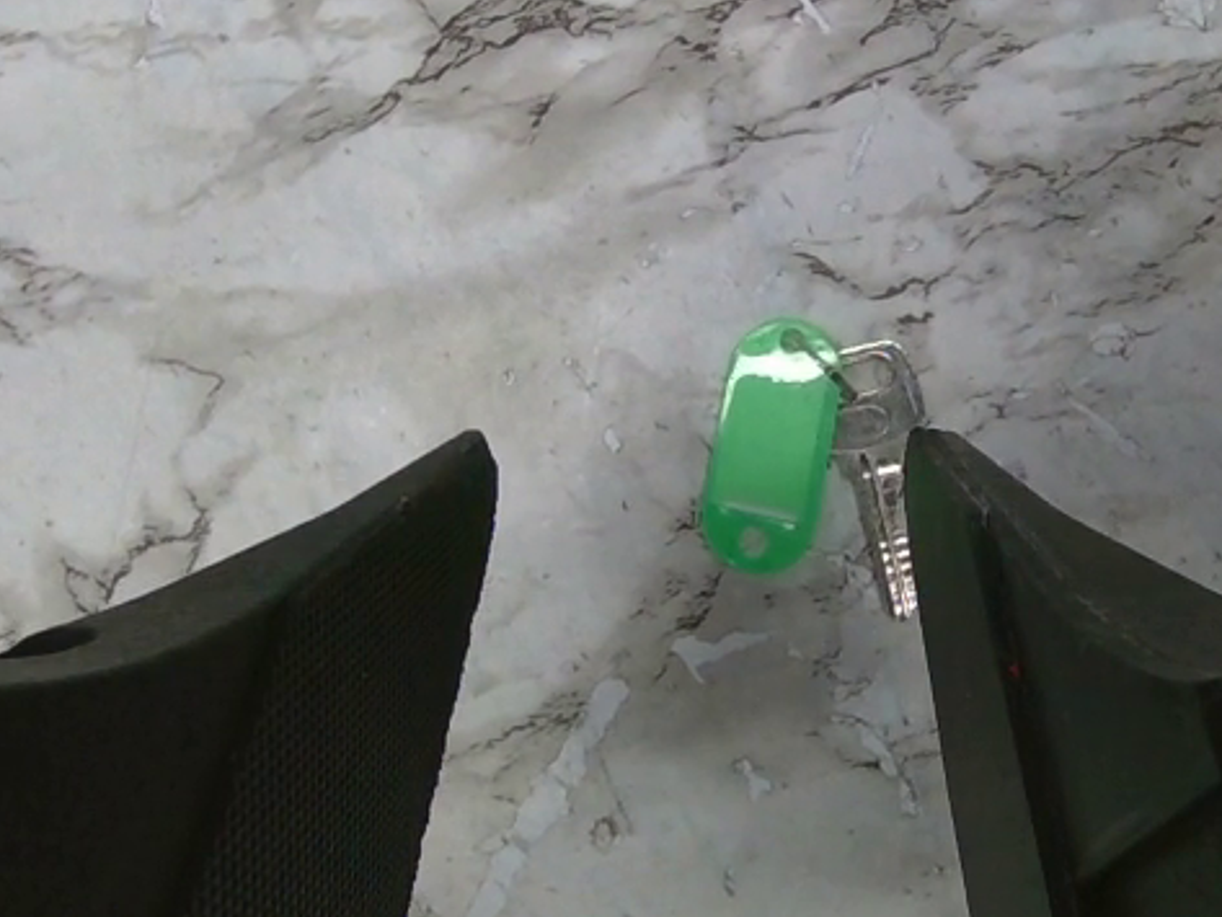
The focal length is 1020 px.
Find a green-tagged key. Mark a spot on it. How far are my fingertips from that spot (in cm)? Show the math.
Where the fingertips would meet: pixel (699, 455), depth ≈ 14.9 cm
Green-tagged key: pixel (776, 430), depth ≈ 19.4 cm
Forward = object depth − fingertip depth = 19.4 − 14.9 = 4.5 cm
Right of the fingertips ≈ 1.3 cm
Down from the fingertips ≈ 0.1 cm
Distance = √(forward² + right² + down²) = √(4.5² + 1.3² + 0.1²) = 4.7 cm
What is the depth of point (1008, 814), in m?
0.095
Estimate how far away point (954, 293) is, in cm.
19.8
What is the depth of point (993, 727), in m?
0.100
